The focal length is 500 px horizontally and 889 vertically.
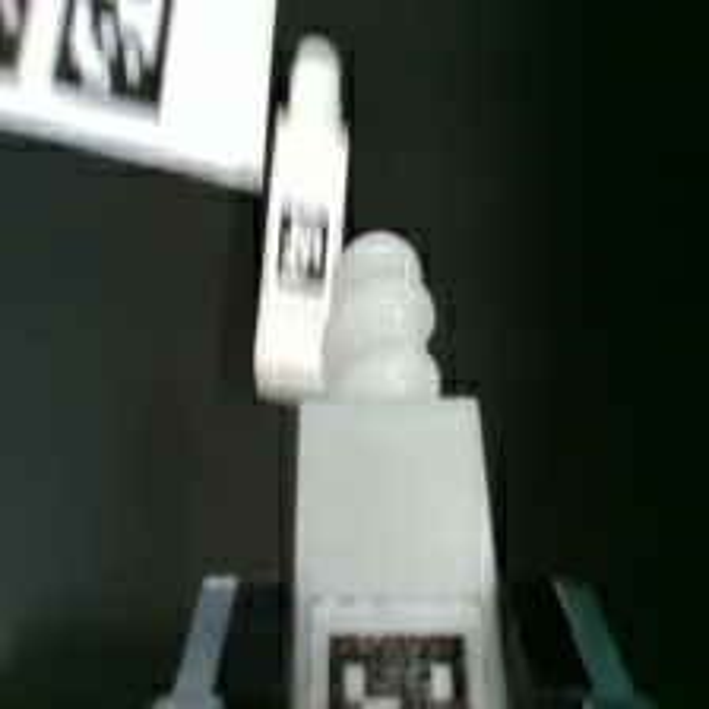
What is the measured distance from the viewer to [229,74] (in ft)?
0.781

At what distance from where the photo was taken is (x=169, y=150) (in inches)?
8.96

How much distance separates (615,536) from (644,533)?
0.015 meters

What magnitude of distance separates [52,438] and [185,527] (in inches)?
2.23

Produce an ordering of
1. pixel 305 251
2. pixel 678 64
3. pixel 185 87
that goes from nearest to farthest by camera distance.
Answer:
pixel 305 251 < pixel 185 87 < pixel 678 64

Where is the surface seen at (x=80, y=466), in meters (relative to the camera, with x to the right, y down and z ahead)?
(-0.112, 0.027, 0.202)

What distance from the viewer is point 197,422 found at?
0.211 metres

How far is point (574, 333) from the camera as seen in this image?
0.804 ft

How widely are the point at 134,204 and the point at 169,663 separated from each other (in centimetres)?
11.1

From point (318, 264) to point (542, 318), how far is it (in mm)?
115

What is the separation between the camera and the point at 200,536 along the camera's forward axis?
0.205 m

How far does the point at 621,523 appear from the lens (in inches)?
9.24

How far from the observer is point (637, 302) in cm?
25.2

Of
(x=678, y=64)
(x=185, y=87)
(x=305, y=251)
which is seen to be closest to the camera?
(x=305, y=251)

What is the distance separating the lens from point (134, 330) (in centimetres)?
21.3

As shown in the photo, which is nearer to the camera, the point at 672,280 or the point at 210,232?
the point at 210,232

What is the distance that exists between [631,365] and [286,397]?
0.554 ft

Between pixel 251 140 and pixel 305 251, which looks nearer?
pixel 305 251

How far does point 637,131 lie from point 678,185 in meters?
0.027

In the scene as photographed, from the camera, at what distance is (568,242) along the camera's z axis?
251 mm

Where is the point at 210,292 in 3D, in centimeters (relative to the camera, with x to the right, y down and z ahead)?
(-6.6, -1.4, 22.0)

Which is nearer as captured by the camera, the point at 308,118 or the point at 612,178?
the point at 308,118

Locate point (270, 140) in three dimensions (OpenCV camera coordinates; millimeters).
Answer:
(-42, -55, 236)
